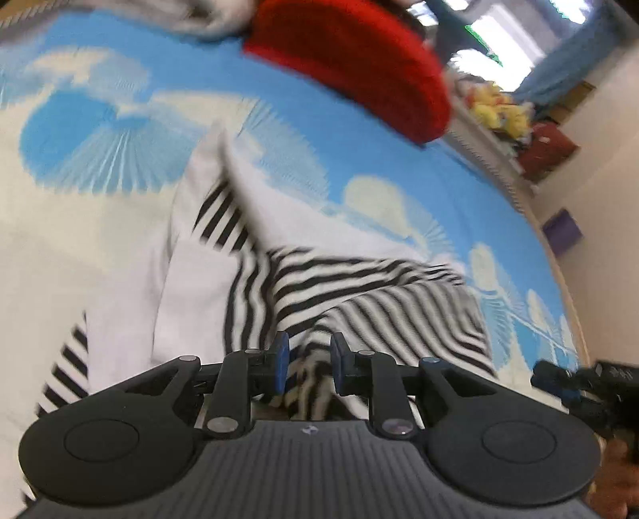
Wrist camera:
closer: pixel (380, 34) or pixel (276, 139) = pixel (276, 139)
viewer distance to the blue-and-white bedspread at pixel (360, 160) (cm) = 51
sensor-to-pixel (146, 301) distance (cm) = 20
pixel (394, 380) distance from lens (cm) = 8
pixel (518, 98) observed depth (cm) = 132
pixel (549, 125) distance from viewpoint (cm) = 114
pixel (248, 296) to the blue-and-white bedspread at pixel (360, 160) dist (cm) = 37
